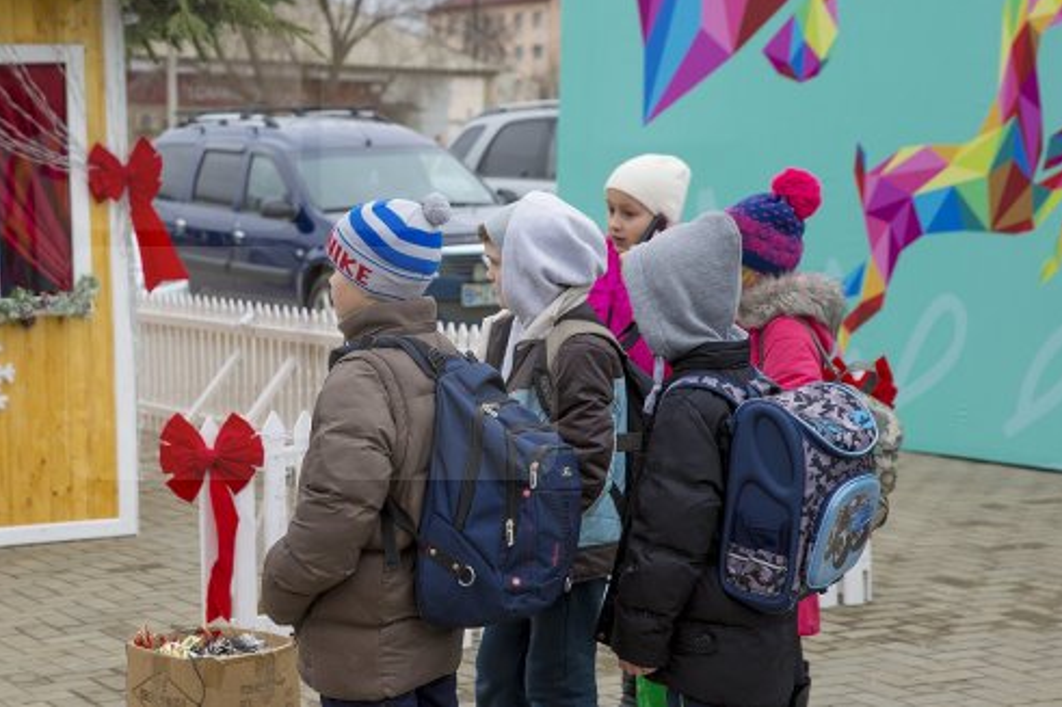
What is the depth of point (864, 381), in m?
6.896
